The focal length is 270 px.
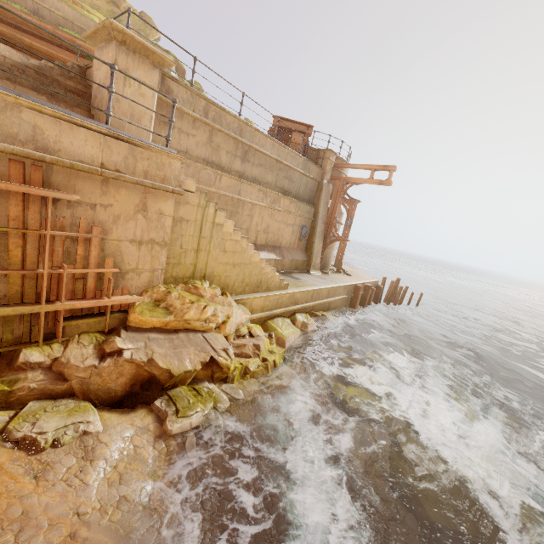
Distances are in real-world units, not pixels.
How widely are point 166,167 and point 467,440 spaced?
386 inches

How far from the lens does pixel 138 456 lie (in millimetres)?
4250

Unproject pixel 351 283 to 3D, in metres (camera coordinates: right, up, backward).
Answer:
(4.54, -0.66, -15.55)

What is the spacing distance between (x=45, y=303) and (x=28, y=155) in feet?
7.57

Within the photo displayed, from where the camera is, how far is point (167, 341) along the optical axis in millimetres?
5914

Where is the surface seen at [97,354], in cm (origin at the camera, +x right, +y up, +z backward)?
(-316, -150, -493)

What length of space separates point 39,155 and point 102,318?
2941mm

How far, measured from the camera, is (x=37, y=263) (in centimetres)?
443

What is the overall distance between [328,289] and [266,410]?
8055 mm

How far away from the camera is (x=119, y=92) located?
256 inches

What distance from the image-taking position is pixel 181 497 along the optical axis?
403cm

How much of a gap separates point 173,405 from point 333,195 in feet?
46.7

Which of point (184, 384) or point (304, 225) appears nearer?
point (184, 384)

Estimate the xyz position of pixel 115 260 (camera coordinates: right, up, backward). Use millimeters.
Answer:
(-3079, 225, -5340)

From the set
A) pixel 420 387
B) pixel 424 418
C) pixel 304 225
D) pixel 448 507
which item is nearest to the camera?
pixel 448 507

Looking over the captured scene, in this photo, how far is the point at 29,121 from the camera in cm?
389

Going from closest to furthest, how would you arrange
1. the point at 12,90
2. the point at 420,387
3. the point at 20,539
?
the point at 20,539
the point at 12,90
the point at 420,387

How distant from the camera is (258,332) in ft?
28.0

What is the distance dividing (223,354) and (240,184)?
6971mm

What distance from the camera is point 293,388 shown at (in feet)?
23.7

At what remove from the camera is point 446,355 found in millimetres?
14547

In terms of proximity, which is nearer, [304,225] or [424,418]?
[424,418]

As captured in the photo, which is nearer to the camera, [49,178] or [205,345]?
[49,178]
